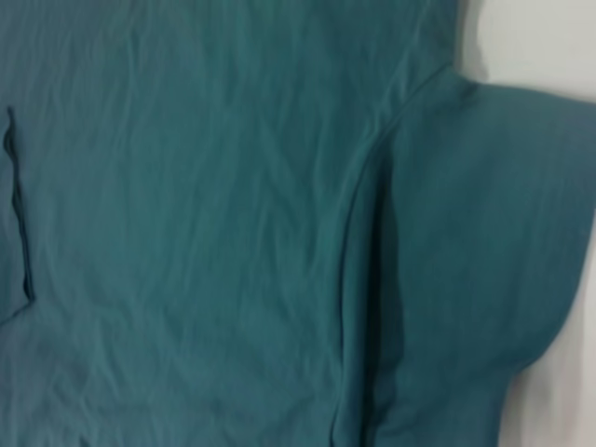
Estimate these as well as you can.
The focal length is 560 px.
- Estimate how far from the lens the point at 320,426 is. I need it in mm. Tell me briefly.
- Close to 280 mm.
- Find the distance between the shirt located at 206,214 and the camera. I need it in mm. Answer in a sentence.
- The depth is 348 mm.
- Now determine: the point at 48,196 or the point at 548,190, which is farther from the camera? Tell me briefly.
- Looks like the point at 48,196.
